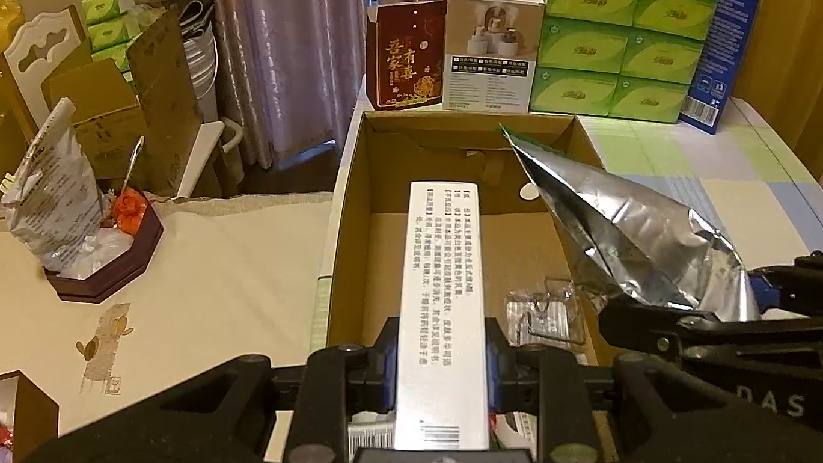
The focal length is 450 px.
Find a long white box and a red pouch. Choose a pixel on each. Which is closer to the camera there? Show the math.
Long white box: pixel (441, 294), depth ≈ 13.6 cm
Red pouch: pixel (407, 56), depth ≈ 59.2 cm
Compare the depths: 13.6 < 59.2
Closer to the camera: long white box
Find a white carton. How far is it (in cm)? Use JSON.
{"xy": [492, 47], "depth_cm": 59.4}
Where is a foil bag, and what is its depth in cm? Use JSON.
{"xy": [627, 228], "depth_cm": 16.8}
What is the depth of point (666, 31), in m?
0.563
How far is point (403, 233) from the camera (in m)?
0.474
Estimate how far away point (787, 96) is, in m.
0.790
